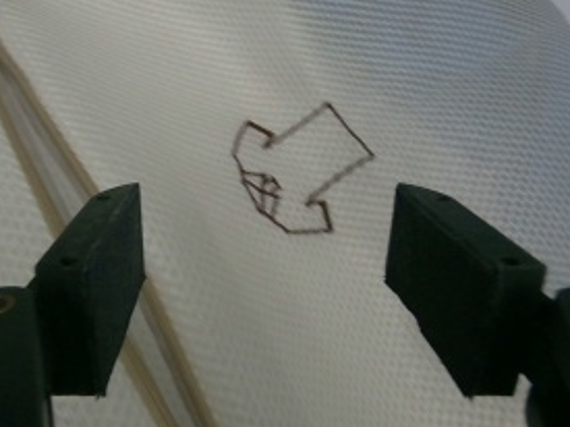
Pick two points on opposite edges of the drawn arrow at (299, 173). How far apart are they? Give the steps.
Real span ≈ 6.2 cm
Endpoints: (244, 186), (373, 156)
Span in pixels = √((373 - 244)² + (186 - 156)²) = 132 px
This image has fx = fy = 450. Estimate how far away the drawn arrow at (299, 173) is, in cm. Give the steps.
Depth = focal length · real span / span in pixels = 450 · 6.2 / 132 = 21.1 cm
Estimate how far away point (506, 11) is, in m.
0.22
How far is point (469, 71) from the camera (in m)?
0.21
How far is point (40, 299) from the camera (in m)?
0.07
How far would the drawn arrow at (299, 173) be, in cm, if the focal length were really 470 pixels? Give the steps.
Depth = focal length · real span / span in pixels = 470 · 6.2 / 132 = 22.1 cm
